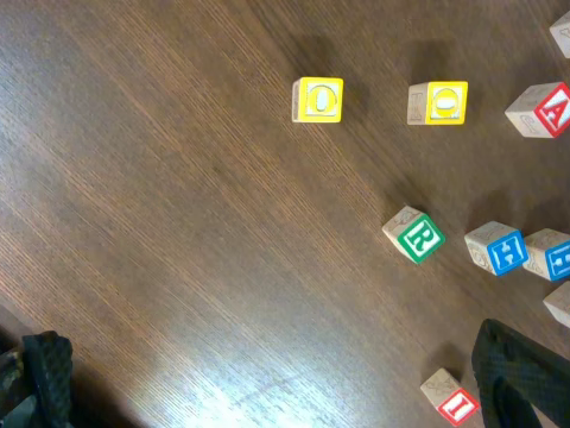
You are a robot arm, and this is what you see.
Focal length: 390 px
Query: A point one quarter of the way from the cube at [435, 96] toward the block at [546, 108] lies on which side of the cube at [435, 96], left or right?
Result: Right
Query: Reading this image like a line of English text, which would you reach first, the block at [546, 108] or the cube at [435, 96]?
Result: The cube
